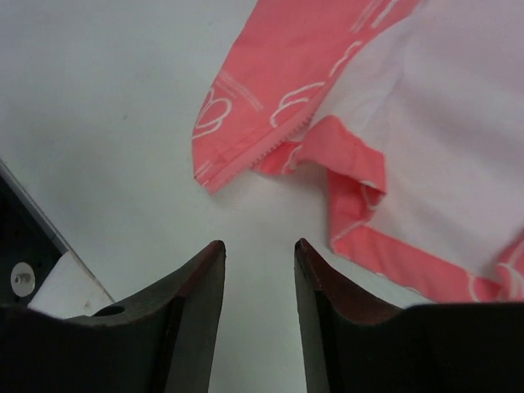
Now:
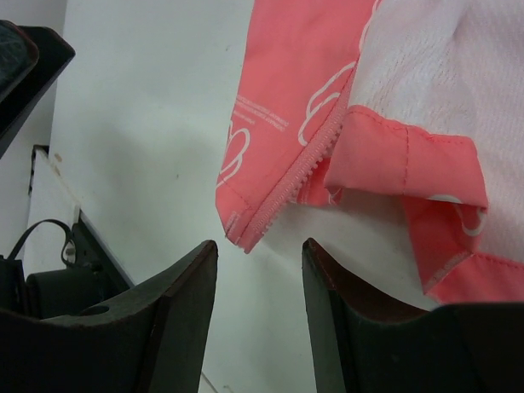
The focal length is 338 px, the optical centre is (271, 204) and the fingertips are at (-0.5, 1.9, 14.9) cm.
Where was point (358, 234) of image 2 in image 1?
[288, 199]
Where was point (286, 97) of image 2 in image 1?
[266, 87]
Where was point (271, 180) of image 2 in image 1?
[244, 144]
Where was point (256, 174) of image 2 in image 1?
[232, 137]
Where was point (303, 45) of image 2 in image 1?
[288, 54]
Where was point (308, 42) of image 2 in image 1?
[292, 54]
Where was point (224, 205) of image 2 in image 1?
[199, 153]
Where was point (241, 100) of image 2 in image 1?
[226, 75]
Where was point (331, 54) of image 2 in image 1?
[307, 70]
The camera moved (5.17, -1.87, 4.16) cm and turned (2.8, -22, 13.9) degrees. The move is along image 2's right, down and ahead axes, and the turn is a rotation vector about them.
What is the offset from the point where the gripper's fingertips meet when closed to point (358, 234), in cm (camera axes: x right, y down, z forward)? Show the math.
Same point in image 1: (288, 199)
Lens distortion: small
Without the rotation = (288, 199) rotated by (-2.8, 22, -13.9) degrees = (427, 195)
Shift in x = 427 − 358 = 69 px
Pixels from centre = 427 − 271 = 156 px
Depth = (focal length × move right − pixels from centre × move ahead) / shift = (338 × 5.17 − 156 × 4.16) / 69 = (1747.46 − 648.96) / 69 = 1098.5 / 69 = 15.9 cm
Right of the camera = (x − centre x) × depth / focal length = (358 − 271) × 15.9 / 338 = 4.1 cm
Down from the camera = (y − centre y) × depth / focal length = (234 − 204) × 15.9 / 338 = 1.4 cm
Offset = (right, down, depth) − fingertips = (4.1, 1.4, 15.9) − (-0.5, 1.9, 14.9) = (4.6, -0.5, 1.0) cm
Is that point where the fingertips would close? maybe
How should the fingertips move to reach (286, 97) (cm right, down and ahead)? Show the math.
Same point in image 1: (266, 87)
Lens distortion: small
Without the rotation = (266, 87) rotated by (-2.8, 22, -13.9) degrees = (371, 88)
Shift in x = 371 − 286 = 85 px
Pixels from centre = 371 − 271 = 100 px
Depth = (focal length × move right − pixels from centre × move ahead) / shift = (338 × 5.17 − 100 × 4.16) / 85 = (1747.46 − 416) / 85 = 1331.46 / 85 = 15.7 cm
Right of the camera = (x − centre x) × depth / focal length = (286 − 271) × 15.7 / 338 = 0.7 cm
Down from the camera = (y − centre y) × depth / focal length = (97 − 204) × 15.7 / 338 = -5.0 cm
Offset = (right, down, depth) − fingertips = (0.7, -5.0, 15.7) − (-0.5, 1.9, 14.9) = (1.2, -6.9, 0.8) cm
Is that point where the fingertips would close? no
